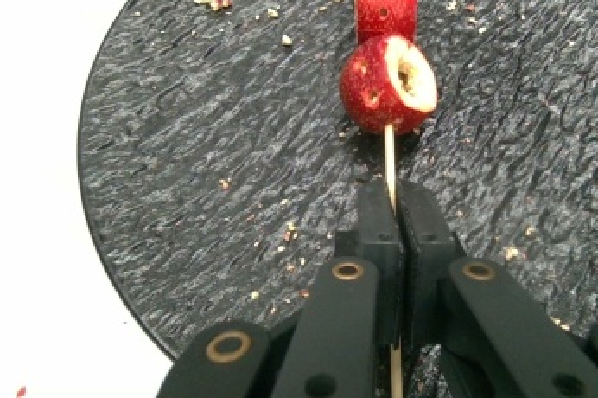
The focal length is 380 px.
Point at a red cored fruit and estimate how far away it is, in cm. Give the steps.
Pixel: (386, 82)
Opposite edges: (353, 52), (423, 122)
Size in pixels = sqrt((423 - 353)^2 + (122 - 52)^2) = 99 px
Actual size ≈ 2.6 cm
Distance = focal length * actual size / size in pixels = 380 * 2.6 / 99 = 10.0 cm
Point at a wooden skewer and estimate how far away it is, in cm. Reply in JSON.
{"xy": [396, 376], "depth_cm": 8.2}
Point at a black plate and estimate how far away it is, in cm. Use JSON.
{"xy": [562, 154], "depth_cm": 12.6}
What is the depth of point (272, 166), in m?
0.121
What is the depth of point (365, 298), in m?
0.065
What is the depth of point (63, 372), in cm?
10.8
